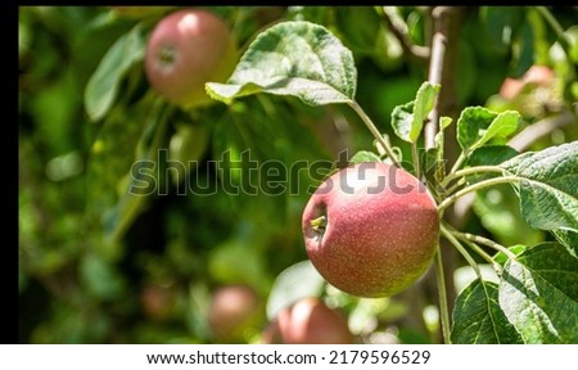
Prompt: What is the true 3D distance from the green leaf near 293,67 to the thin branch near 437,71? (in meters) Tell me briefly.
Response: Straight line: 0.097 meters.

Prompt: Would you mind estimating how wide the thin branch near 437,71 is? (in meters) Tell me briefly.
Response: The thin branch near 437,71: about 0.008 meters.

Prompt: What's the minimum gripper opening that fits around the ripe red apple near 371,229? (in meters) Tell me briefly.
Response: I'd put it at 0.064 meters.

